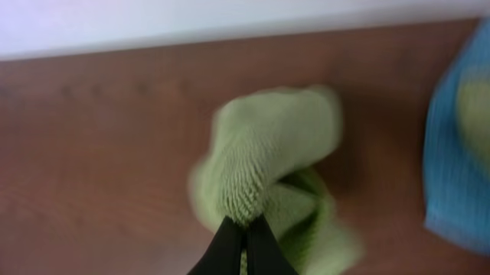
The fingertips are 22.5 centimeters off the tabletop.
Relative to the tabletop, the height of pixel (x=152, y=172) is 0.0 centimeters.
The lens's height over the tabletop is 32.2 centimeters.
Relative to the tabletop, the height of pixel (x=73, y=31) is 2.5 centimeters.
